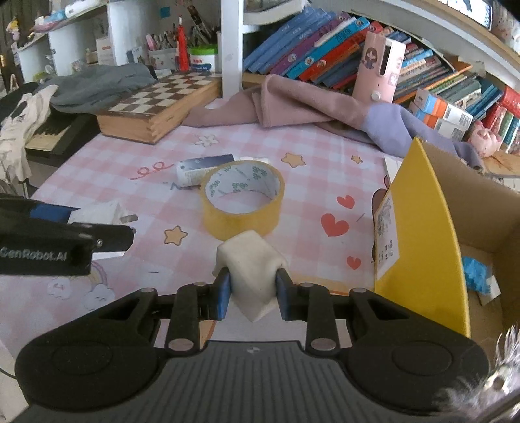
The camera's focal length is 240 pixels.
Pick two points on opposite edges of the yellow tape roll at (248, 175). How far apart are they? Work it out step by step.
True span ≈ 8.0 cm
Opposite edges: (203, 204), (283, 194)
Apparent span = √((283 - 203)² + (204 - 194)²) = 81 px
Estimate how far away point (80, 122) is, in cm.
39.6
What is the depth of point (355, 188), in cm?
31.7
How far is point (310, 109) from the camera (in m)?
0.405
